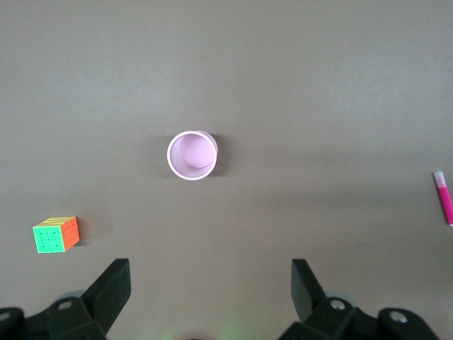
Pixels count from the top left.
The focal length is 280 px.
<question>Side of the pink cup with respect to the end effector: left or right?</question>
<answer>Hmm, left.</answer>
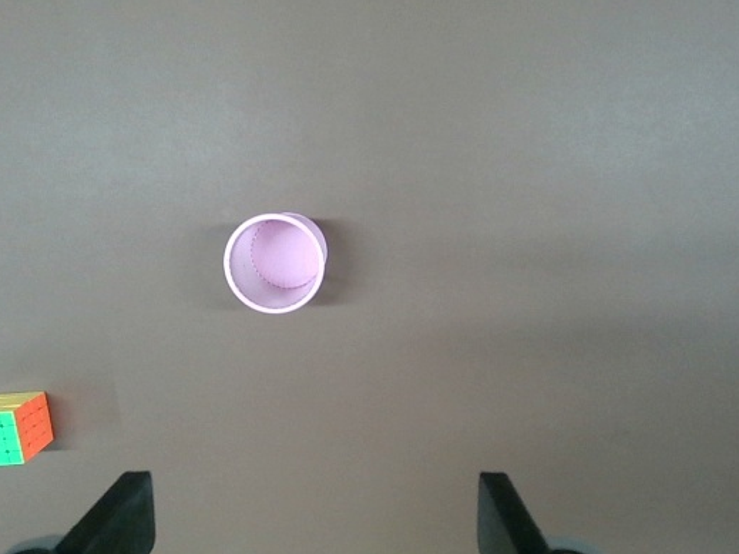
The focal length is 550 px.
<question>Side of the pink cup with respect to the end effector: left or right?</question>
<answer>Hmm, left.</answer>
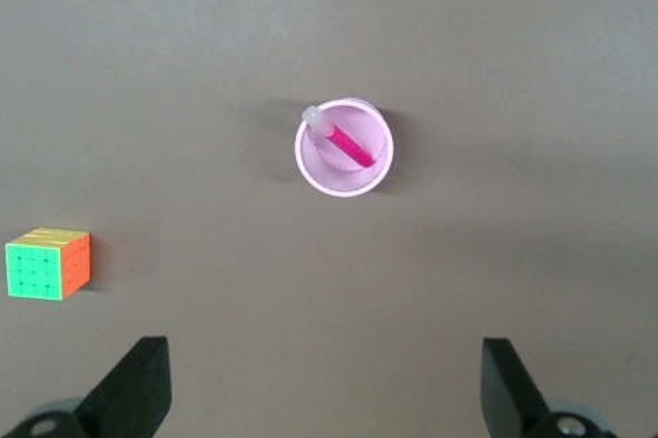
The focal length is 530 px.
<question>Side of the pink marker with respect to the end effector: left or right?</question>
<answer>Hmm, left.</answer>
